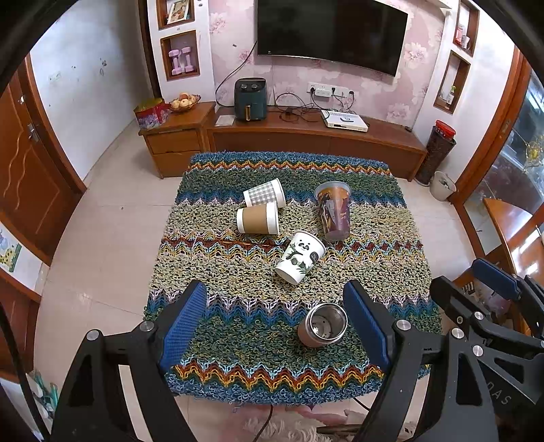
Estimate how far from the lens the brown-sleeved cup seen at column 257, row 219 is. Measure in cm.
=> Maybe 41.0 centimetres.
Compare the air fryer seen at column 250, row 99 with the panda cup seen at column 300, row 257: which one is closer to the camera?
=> the panda cup
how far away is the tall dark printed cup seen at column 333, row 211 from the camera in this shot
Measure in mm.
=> About 418 millimetres.
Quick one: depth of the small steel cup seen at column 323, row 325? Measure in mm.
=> The small steel cup seen at column 323, row 325 sits about 323 millimetres away.
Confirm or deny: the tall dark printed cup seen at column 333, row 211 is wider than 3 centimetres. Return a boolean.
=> true
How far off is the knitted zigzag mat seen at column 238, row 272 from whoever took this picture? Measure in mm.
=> It's roughly 403 millimetres from the lens.
